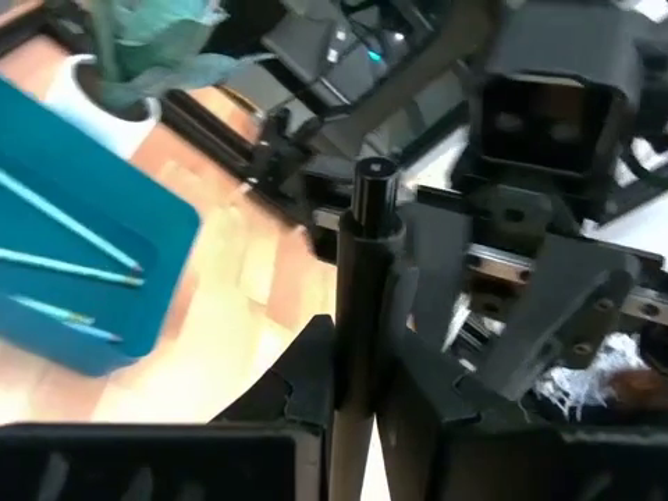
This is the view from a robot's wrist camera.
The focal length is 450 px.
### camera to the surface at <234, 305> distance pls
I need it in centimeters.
roughly 52.6 centimeters

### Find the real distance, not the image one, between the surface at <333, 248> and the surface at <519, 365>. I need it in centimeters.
roughly 11.4 centimeters

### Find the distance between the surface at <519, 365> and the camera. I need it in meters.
roughly 0.142 meters

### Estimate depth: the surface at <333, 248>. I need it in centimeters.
roughly 23.3 centimeters

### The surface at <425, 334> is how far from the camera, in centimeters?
roughly 15.5 centimeters

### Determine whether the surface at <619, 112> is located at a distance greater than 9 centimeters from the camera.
yes

